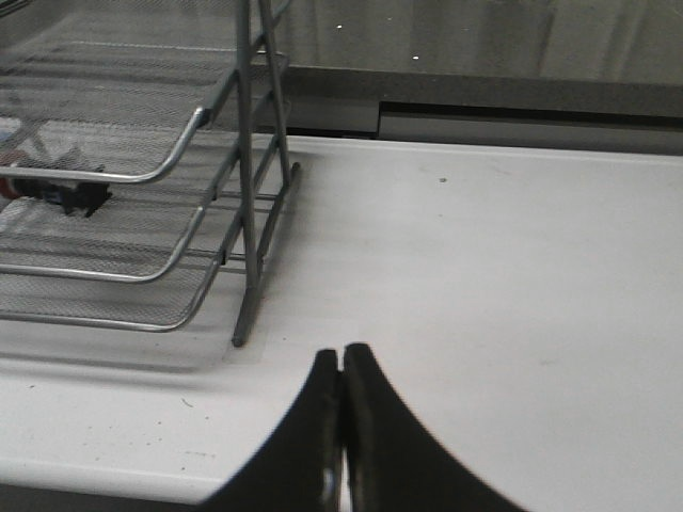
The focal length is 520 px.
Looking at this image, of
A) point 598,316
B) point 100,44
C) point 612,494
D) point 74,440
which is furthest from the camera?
point 100,44

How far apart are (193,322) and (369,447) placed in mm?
392

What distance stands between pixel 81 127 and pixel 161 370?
188 millimetres

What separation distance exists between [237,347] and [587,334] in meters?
0.287

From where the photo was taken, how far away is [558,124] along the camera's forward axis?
0.657 metres

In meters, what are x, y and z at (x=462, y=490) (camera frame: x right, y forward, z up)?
(0.015, 0.062, -0.029)

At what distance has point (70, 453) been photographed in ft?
1.156

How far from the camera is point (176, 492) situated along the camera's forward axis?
1.107ft

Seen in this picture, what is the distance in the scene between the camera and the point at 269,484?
0.214ft

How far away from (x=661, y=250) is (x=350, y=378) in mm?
533

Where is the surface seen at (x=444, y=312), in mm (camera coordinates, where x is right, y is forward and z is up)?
(92, 455, -59)

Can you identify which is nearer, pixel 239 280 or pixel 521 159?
pixel 239 280

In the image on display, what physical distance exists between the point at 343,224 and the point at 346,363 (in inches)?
17.76

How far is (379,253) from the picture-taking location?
0.517 meters

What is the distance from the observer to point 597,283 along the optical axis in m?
0.485

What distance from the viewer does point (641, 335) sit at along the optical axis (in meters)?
0.437

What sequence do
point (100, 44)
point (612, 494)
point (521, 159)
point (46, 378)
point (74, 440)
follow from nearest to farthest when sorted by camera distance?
point (612, 494)
point (74, 440)
point (46, 378)
point (100, 44)
point (521, 159)

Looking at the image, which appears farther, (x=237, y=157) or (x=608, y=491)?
(x=237, y=157)

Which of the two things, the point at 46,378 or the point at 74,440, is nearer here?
the point at 74,440

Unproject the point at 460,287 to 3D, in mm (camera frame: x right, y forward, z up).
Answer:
(112, 480, -40)

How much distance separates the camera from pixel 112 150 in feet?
1.132

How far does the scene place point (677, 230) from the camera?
21.60 inches

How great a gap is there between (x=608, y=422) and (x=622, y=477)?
0.040m
